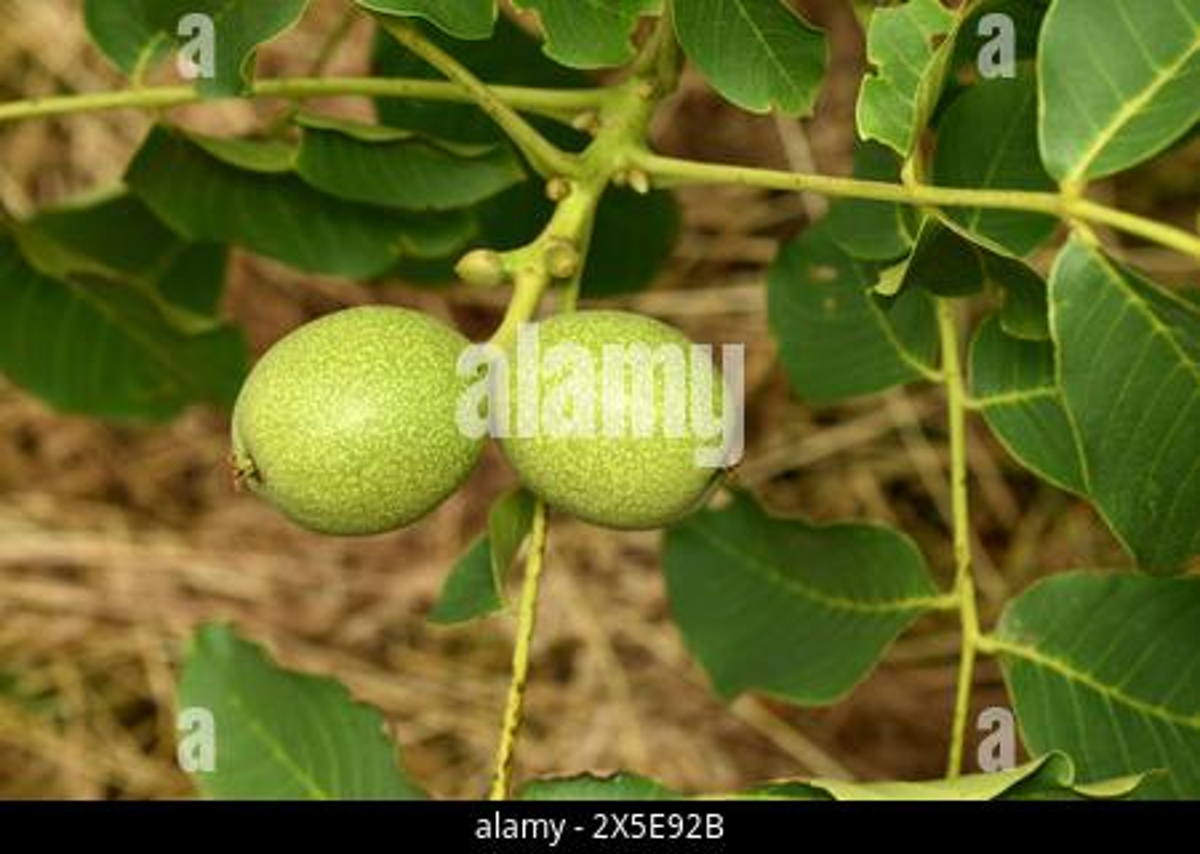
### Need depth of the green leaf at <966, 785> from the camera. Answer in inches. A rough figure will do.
The camera is 19 in from the green leaf at <966, 785>.

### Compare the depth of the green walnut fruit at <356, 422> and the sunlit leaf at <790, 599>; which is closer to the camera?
Pretty sure it's the green walnut fruit.

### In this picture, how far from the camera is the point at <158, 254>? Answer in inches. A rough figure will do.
Maybe 26 in.

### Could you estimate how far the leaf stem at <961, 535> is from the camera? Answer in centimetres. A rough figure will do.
55 cm or so.

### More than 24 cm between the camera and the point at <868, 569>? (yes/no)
Yes.

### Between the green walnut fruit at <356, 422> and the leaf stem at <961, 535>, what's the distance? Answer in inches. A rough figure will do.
Roughly 5 in in a straight line.

